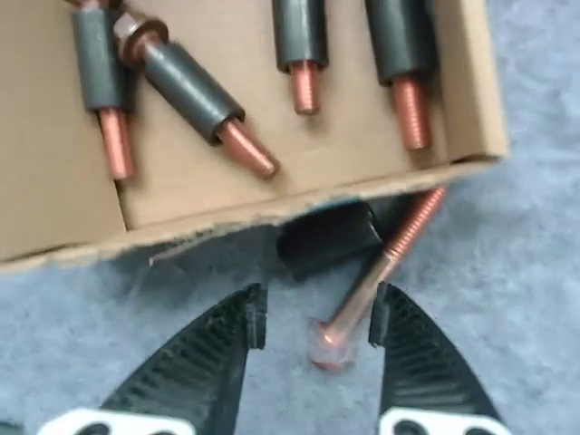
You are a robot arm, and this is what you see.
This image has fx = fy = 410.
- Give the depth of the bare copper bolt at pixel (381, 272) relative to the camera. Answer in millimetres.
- 140 mm from the camera.
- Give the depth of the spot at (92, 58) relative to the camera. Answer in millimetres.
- 149 mm from the camera.
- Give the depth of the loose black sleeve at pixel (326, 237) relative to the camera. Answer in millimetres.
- 137 mm from the camera.
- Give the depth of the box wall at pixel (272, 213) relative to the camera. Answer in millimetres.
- 105 mm from the camera.
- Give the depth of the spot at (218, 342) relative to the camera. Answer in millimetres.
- 99 mm from the camera.
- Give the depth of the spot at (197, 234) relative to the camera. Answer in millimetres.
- 112 mm from the camera.
